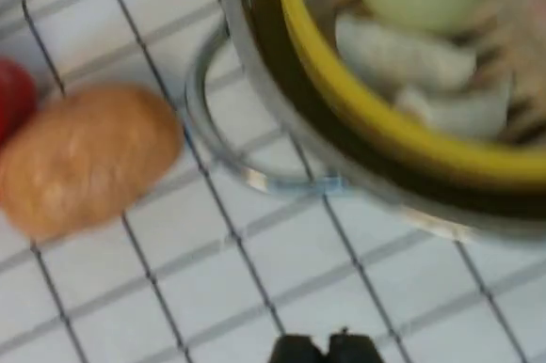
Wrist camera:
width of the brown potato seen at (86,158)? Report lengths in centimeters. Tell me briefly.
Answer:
In reality, the brown potato seen at (86,158) is 5.5cm wide.
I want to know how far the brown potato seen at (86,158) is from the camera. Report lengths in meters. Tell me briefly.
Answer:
Looking through the camera, the brown potato seen at (86,158) is about 0.365m away.
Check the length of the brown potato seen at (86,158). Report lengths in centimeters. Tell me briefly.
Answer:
In real life, the brown potato seen at (86,158) is about 8.6cm long.
